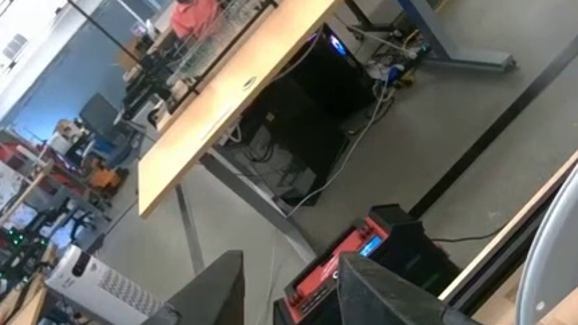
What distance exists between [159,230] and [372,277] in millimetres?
3906

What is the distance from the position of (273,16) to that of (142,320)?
5.020 ft

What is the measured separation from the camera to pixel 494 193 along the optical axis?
1660mm

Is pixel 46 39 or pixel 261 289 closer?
pixel 261 289

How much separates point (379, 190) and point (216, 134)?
86.8cm

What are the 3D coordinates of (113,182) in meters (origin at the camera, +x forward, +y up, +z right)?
(4.763, -0.227, -2.000)

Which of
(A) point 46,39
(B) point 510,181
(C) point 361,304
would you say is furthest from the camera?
(A) point 46,39

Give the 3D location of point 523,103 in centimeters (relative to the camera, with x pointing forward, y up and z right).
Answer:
(185.2, 23.4, 94.6)

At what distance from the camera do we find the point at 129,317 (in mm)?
1526

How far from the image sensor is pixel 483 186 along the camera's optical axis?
5.632 ft

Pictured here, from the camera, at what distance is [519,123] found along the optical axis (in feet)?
5.896

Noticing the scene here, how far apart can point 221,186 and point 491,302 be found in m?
3.168

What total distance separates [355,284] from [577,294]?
0.133m

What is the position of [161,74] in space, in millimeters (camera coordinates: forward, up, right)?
(2659, 543, -792)

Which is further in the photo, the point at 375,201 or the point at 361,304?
the point at 375,201

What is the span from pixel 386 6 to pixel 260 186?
1.617m

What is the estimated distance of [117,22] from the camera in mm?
3582

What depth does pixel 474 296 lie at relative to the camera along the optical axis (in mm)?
412

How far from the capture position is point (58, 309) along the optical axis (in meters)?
3.223

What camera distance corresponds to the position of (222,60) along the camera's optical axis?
2329 mm

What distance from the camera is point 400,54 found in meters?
2.633

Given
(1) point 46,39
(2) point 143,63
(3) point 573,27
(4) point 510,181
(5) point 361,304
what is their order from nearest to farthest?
(5) point 361,304, (4) point 510,181, (3) point 573,27, (2) point 143,63, (1) point 46,39

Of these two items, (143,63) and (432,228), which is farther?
(143,63)
